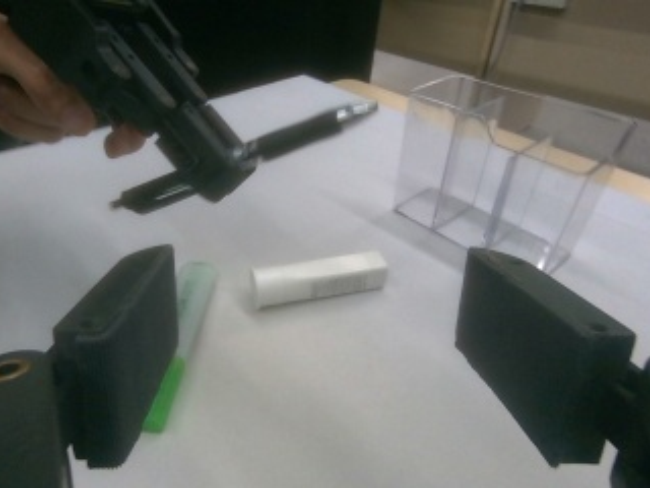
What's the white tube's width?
roughly 2.4 cm
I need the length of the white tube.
roughly 8.8 cm
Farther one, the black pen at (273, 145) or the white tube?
the white tube
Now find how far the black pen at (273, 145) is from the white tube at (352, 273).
roughly 11.3 cm
